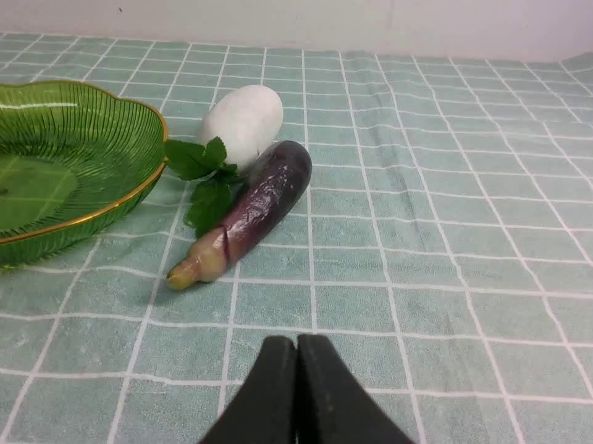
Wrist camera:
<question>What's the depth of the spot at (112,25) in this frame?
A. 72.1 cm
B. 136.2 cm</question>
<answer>A</answer>
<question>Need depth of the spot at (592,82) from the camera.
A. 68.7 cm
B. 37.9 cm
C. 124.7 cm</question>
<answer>A</answer>
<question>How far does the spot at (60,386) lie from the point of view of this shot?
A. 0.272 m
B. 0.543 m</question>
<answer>A</answer>
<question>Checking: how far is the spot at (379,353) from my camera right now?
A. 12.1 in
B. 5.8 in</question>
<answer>A</answer>
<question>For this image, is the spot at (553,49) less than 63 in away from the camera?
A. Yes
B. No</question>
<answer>A</answer>
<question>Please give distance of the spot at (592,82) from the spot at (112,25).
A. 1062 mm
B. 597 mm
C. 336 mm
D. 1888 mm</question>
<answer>B</answer>
